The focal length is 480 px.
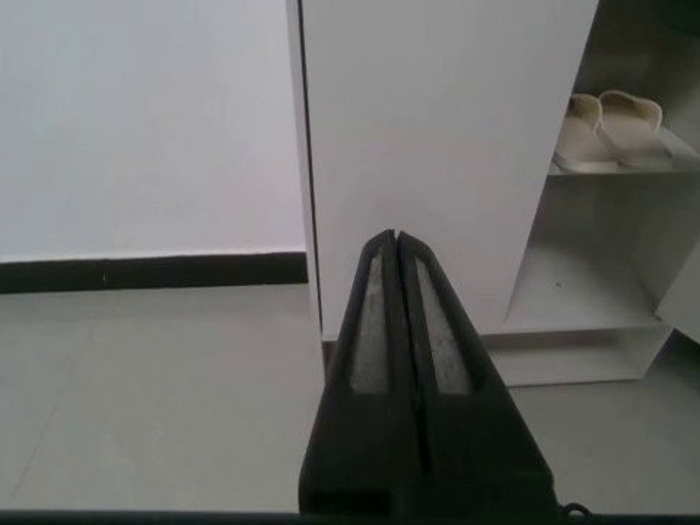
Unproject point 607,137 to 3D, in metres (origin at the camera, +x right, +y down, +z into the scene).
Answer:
(0.309, -0.150, 0.567)

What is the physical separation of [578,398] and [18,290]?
38.11 inches

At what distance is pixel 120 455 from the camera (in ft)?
2.112

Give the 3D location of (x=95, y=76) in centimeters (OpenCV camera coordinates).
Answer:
(-34.1, -24.9, 64.1)

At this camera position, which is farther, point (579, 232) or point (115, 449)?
point (579, 232)

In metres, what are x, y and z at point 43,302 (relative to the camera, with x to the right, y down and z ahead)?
(-0.550, 0.072, 0.856)

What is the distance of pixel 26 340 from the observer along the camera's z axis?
2.603 feet

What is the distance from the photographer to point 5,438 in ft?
2.189

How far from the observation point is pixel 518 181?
1.537 feet

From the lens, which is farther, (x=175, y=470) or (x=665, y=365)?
(x=665, y=365)

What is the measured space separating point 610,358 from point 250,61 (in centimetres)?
68.6

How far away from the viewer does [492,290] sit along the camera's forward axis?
0.567 meters

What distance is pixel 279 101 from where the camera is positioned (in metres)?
0.674

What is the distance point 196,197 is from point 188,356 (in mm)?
255

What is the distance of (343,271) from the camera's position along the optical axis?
0.518m

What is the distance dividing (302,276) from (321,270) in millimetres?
358

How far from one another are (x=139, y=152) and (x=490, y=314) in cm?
55.4

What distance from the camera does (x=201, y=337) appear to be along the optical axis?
793mm

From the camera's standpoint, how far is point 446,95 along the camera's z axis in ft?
1.323

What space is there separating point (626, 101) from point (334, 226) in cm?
41.9

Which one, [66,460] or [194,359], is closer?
[66,460]
